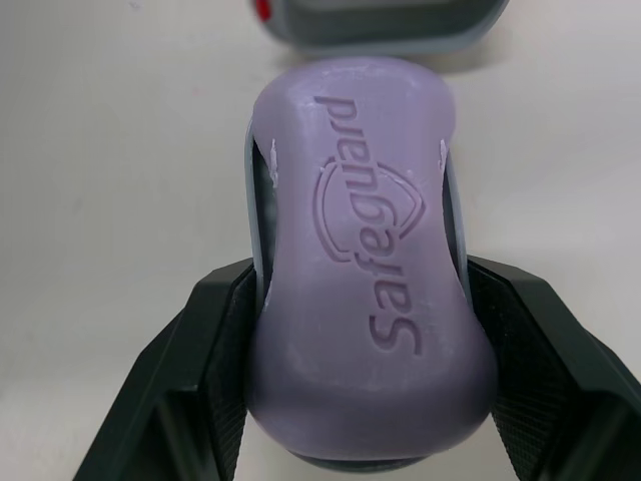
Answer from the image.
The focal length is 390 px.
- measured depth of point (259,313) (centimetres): 8.4
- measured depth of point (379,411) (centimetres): 6.7
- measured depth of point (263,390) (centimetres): 7.2
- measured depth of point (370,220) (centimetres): 7.6
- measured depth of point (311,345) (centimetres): 7.0
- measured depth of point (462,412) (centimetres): 6.9
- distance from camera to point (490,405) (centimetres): 7.2
